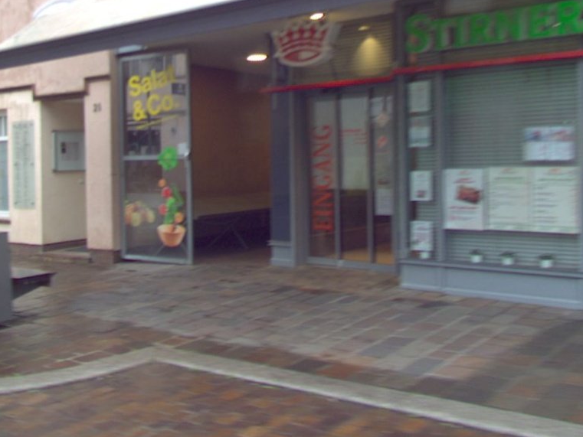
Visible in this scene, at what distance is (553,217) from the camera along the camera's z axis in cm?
734

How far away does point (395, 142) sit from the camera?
921 cm

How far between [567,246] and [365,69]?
316cm

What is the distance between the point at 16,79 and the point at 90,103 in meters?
1.89

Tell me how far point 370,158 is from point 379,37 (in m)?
1.42

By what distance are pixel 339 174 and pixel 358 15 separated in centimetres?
196

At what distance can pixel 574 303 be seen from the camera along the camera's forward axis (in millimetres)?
7175

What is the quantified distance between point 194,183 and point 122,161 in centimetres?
181

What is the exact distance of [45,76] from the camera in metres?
11.7

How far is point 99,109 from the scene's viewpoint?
11.0 m

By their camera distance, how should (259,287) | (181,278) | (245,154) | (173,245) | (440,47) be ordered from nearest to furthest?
(440,47) → (259,287) → (181,278) → (173,245) → (245,154)

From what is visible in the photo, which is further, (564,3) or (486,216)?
(486,216)

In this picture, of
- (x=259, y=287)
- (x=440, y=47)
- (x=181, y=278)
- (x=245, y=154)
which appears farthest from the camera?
(x=245, y=154)

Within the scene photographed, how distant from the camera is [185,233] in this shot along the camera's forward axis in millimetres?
10549

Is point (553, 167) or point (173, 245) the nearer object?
point (553, 167)

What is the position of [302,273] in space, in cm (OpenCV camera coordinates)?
(11, 64, 929)

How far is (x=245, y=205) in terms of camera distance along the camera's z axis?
12.5 meters

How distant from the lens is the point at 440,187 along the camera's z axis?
809 cm

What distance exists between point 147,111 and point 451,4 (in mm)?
4956

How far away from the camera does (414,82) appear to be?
26.4ft

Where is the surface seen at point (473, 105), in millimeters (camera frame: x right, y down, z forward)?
(1830, -1114, 7905)

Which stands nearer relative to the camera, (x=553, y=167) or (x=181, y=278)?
(x=553, y=167)

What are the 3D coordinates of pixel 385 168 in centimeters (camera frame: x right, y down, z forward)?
(112, -58, 930)
